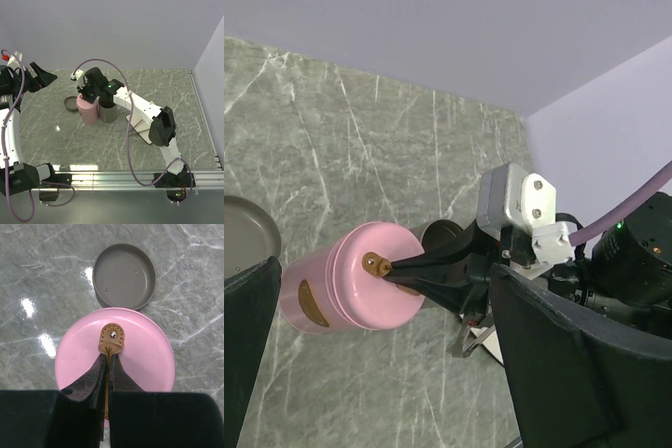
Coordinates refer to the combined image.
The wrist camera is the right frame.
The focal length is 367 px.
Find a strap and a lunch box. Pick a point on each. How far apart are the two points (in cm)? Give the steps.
Strap: at (373, 265), depth ≈ 34.4 cm
Lunch box: at (334, 298), depth ≈ 34.6 cm
Difference across the image ≈ 4.9 cm
Depth difference = 34.6 - 34.4 = 0.2 cm
Distance = √(difference across the image² + depth difference²) = √(4.9² + 0.2²) = 4.9 cm
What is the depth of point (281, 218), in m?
0.49
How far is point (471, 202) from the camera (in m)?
0.76
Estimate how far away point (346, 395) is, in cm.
48.2
